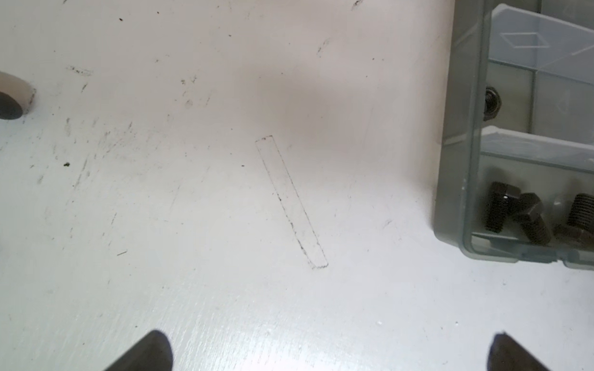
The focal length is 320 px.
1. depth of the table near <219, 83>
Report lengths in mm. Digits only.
213
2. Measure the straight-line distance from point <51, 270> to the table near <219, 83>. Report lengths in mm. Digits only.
142
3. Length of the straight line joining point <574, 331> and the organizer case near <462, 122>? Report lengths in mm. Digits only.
177
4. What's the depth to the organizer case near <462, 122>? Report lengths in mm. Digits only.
187
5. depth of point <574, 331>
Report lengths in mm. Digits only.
223
